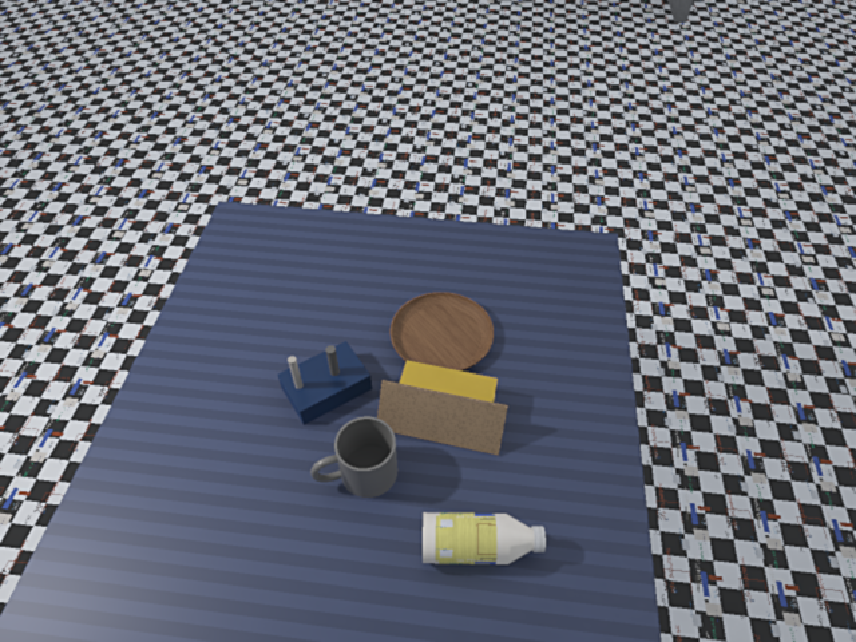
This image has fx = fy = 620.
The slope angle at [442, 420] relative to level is 55°.
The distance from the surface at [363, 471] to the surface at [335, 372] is 180 mm.
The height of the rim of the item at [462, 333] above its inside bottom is 14 mm.
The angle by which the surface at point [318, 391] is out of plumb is 89°.
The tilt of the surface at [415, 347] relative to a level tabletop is 0°.
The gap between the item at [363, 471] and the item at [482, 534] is 66 mm.
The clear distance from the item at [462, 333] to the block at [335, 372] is 61 mm.
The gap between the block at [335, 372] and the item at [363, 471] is 74 mm.
